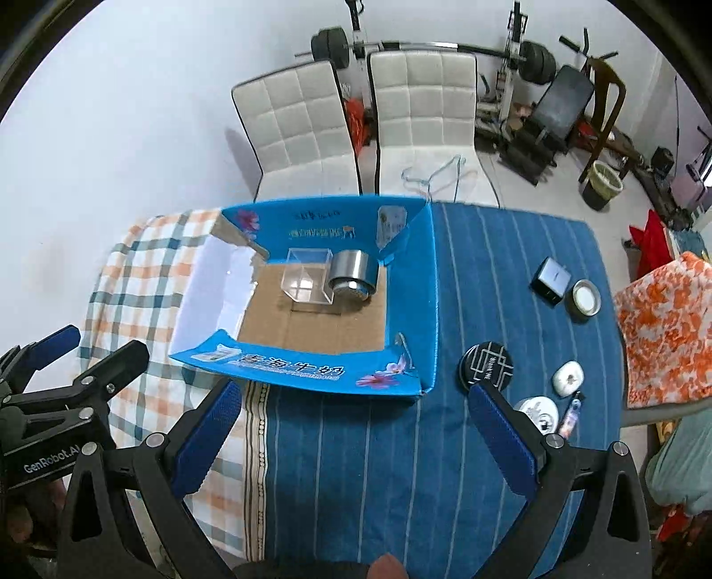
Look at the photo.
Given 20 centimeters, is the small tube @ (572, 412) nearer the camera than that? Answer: No.
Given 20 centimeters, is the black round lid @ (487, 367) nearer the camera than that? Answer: No.
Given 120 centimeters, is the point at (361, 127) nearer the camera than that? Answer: No.
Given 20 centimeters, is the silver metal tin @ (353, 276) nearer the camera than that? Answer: No.
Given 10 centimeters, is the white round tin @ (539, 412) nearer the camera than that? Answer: No.
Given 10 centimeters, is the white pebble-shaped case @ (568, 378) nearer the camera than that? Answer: No.
